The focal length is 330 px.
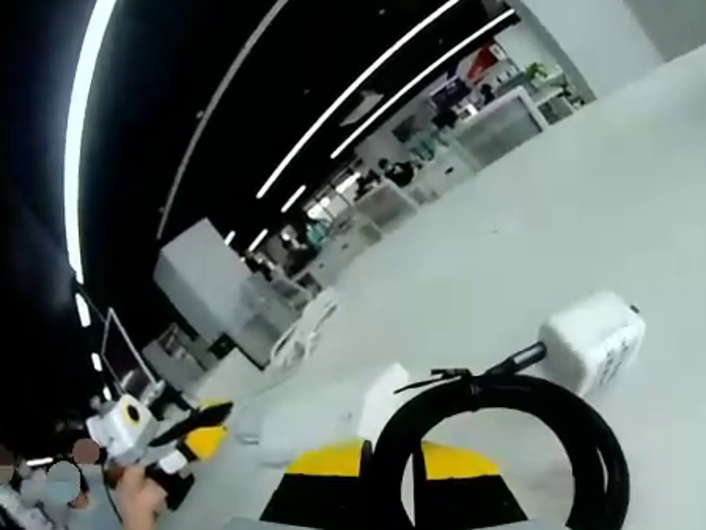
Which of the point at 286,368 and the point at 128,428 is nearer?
the point at 128,428

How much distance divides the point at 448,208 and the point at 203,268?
14.646ft

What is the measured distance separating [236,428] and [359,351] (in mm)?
386

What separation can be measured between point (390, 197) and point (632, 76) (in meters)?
2.093

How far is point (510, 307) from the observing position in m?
0.278

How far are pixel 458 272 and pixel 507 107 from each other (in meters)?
1.200

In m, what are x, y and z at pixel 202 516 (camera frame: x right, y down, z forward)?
(-0.249, 0.369, 0.365)

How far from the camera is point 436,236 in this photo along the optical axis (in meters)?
0.672

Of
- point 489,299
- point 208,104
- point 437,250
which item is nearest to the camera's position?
point 489,299

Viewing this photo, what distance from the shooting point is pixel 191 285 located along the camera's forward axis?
435.6 centimetres

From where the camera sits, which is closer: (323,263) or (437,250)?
(437,250)

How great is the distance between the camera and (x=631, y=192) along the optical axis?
0.261 m

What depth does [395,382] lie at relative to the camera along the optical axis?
10.87 inches

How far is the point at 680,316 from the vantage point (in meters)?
0.124

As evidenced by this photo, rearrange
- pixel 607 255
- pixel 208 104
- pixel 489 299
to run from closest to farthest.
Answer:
1. pixel 607 255
2. pixel 489 299
3. pixel 208 104

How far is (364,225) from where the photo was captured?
272.7 centimetres

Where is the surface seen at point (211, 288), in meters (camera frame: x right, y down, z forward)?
(-2.035, 0.293, 4.499)

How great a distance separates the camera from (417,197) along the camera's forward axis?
2.388 m

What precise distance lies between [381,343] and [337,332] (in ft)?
0.646

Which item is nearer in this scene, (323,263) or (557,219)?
(557,219)

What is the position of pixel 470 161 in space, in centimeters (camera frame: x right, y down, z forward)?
(53.4, -49.7, 144.6)

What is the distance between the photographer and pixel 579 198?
1.104 feet

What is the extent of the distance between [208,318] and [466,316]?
4.793 meters
